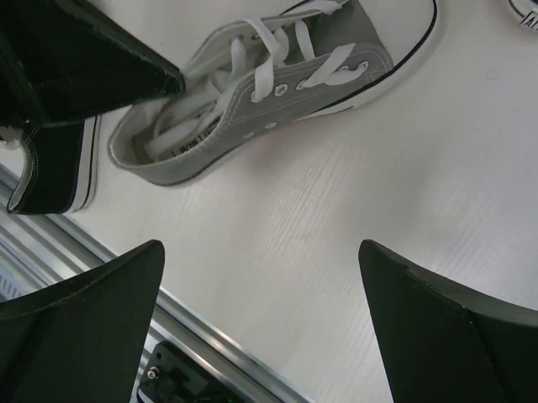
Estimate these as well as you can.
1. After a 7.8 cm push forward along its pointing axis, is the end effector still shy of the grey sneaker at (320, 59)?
Yes
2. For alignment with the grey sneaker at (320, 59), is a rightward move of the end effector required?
Yes
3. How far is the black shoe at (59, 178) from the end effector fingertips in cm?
30.9 cm
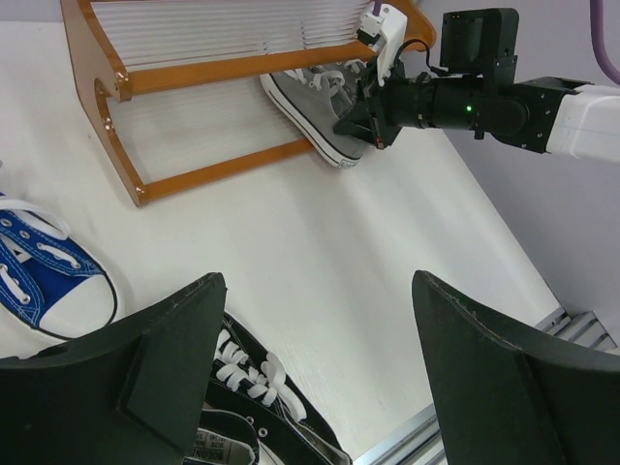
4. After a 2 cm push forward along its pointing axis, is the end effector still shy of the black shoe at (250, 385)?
Yes
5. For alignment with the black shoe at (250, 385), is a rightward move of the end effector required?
No
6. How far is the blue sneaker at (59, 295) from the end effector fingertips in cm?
31.9 cm
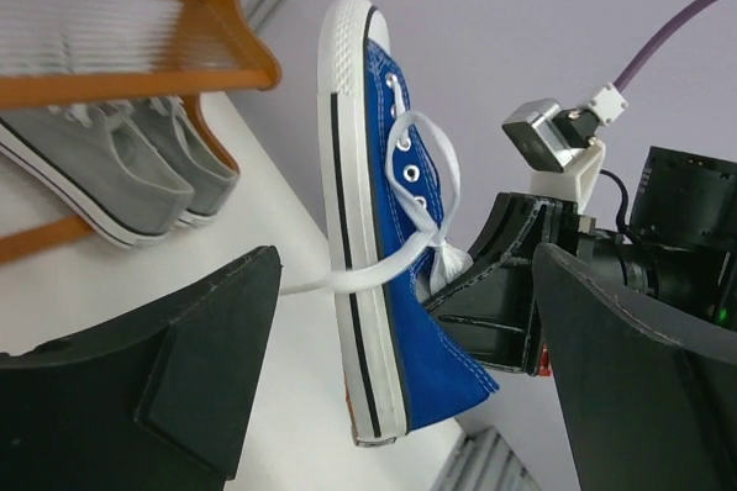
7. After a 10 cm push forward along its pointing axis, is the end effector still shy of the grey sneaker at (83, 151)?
Yes
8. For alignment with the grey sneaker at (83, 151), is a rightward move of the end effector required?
No
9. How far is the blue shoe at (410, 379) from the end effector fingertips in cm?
9.8 cm
